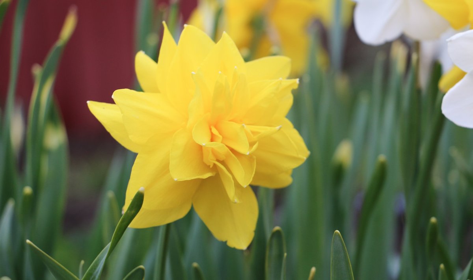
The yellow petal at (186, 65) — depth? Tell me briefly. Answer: 24.5 cm, roughly.
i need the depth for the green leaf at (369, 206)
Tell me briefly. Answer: It's about 29.9 cm away.
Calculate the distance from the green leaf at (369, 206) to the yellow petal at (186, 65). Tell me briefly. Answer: It's about 11.0 cm.
